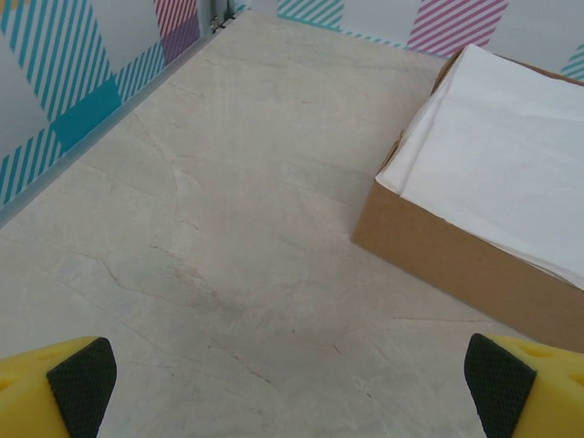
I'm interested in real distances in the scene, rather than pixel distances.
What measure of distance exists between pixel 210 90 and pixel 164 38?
0.480 ft

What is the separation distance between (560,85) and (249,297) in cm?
28.3

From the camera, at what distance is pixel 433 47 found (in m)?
0.436

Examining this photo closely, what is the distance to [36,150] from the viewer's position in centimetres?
30.5

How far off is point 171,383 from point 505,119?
259 millimetres

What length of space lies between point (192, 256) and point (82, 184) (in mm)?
103

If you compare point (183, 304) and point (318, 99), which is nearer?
point (183, 304)

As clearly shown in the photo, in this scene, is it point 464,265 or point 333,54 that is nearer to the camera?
point 464,265

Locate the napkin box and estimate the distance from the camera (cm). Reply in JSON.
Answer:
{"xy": [497, 192], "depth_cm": 19.4}

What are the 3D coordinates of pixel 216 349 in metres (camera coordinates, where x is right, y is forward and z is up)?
(-0.038, 0.191, -0.069)

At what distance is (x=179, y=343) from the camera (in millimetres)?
191

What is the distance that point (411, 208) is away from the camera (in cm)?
19.0

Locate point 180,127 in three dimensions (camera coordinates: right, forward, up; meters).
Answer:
(-0.090, 0.301, 0.078)

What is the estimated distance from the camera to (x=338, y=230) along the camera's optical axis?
247 mm

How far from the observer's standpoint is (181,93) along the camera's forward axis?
0.331 metres

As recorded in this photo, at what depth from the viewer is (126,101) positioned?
0.395m

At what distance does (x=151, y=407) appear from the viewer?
17.2cm

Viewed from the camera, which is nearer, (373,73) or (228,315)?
(228,315)
